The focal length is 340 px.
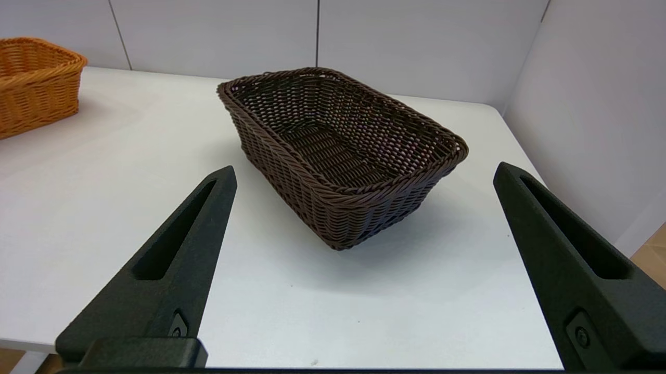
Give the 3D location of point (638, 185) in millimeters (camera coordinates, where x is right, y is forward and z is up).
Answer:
(407, 383, 16)

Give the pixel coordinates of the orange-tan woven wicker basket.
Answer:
(37, 82)

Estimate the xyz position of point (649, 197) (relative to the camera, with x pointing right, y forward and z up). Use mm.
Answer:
(404, 369, 2)

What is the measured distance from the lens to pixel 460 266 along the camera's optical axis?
1.225 ft

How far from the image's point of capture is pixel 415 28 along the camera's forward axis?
0.620 m

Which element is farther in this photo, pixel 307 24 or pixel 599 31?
pixel 307 24

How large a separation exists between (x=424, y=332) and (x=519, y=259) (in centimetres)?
17.1

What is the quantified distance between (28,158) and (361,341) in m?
0.541

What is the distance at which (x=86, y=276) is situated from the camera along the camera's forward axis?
335mm

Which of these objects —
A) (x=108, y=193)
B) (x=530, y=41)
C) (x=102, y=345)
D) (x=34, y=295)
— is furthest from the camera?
(x=530, y=41)

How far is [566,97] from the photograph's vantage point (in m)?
0.510

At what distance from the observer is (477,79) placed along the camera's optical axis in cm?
66.6

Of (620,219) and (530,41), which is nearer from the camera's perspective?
(620,219)

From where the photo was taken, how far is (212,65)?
0.707 meters

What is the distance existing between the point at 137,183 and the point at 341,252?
29.3 centimetres

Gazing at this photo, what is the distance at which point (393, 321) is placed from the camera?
12.48 inches

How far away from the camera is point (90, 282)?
0.330m

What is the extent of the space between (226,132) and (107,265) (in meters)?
0.304
